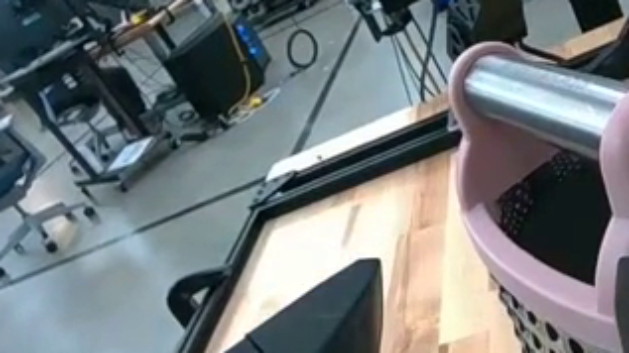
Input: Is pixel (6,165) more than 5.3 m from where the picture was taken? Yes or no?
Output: No.
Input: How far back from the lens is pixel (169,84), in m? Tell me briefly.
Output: Along the camera's viewing axis, pixel (169,84) is 5.33 m out.
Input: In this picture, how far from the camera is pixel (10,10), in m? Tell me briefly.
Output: The depth of pixel (10,10) is 4.26 m.
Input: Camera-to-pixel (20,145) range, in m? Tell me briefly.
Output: The depth of pixel (20,145) is 4.23 m.
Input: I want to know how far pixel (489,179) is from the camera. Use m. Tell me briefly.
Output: The depth of pixel (489,179) is 0.26 m.
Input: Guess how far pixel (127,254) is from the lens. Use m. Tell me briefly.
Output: The image puts pixel (127,254) at a depth of 3.70 m.
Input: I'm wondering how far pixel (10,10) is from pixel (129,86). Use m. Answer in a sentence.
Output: In the real scene, pixel (129,86) and pixel (10,10) are separated by 0.93 m, point to point.
